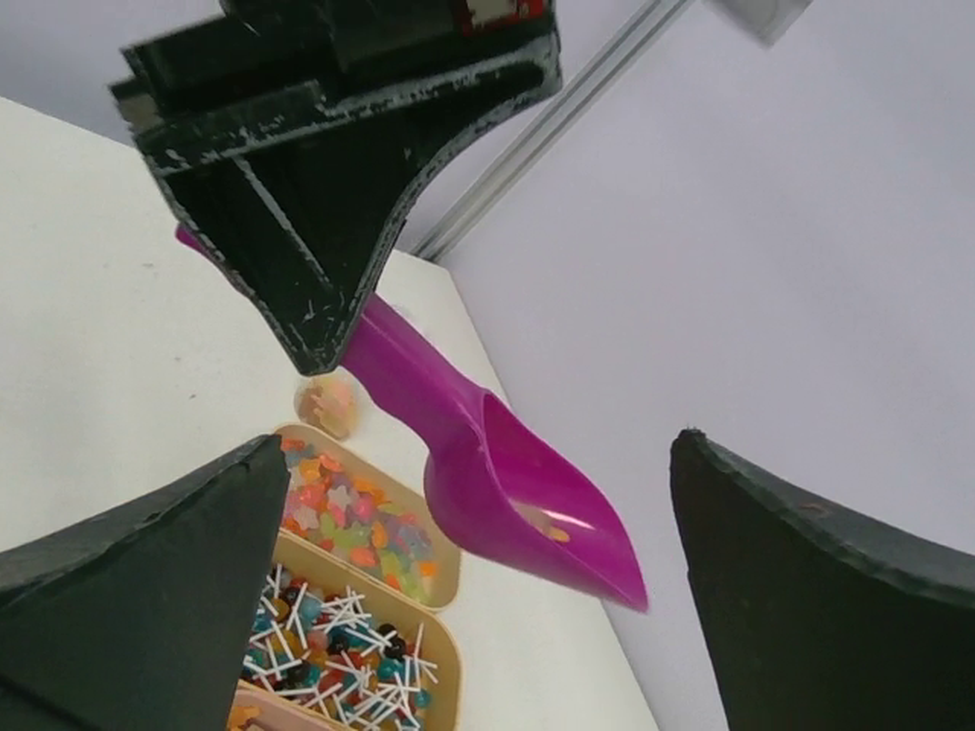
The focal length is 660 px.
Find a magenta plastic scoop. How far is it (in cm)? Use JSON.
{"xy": [520, 509], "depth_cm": 23.9}
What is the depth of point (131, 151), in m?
0.63
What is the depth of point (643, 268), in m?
0.76
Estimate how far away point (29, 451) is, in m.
0.39
